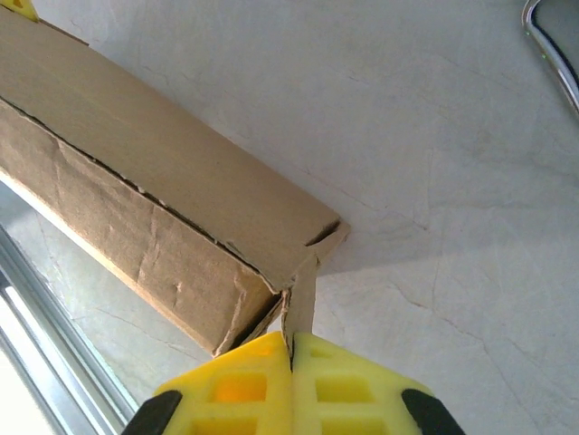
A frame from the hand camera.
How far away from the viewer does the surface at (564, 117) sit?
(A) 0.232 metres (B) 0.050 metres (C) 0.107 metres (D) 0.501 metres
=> (A) 0.232 metres
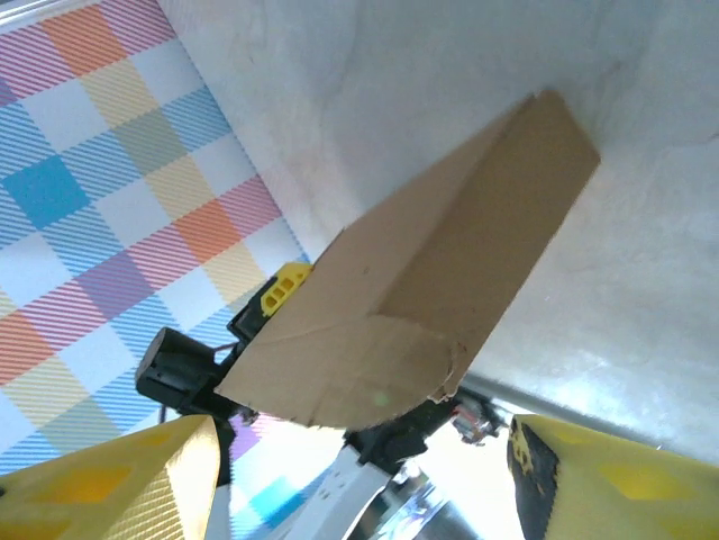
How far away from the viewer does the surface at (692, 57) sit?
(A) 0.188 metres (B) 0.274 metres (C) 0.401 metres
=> (A) 0.188 metres
